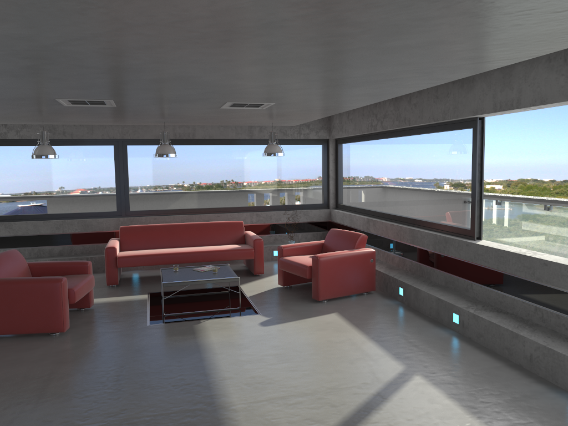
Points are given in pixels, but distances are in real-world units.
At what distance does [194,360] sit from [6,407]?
1640 mm

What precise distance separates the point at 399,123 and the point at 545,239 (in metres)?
3.11

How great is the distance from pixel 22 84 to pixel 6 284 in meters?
2.52

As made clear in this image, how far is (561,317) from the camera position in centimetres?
464

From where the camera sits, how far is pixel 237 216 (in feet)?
32.8

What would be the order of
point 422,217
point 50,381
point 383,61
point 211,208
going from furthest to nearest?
point 211,208, point 422,217, point 50,381, point 383,61

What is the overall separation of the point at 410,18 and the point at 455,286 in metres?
4.52

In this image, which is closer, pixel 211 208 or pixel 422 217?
pixel 422 217

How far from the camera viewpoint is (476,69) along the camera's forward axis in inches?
150

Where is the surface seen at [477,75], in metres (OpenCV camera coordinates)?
(2.23, -1.58, 5.67)

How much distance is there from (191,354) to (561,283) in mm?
3675

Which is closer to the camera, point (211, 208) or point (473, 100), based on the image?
point (473, 100)

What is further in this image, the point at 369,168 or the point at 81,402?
the point at 369,168

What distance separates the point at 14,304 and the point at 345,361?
3.75 m

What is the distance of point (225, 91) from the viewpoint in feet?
15.6

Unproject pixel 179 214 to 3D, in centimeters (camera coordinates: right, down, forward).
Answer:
(-206, 3, 976)

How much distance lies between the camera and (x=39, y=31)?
8.50 ft

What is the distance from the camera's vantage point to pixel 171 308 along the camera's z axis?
6705 mm

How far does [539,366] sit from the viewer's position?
4.41 metres

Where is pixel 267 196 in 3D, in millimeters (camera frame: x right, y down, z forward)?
(-353, -353, 10269)

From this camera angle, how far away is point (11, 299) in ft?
18.2

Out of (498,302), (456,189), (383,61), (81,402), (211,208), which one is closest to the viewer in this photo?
(383,61)

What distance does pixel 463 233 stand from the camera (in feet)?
20.6
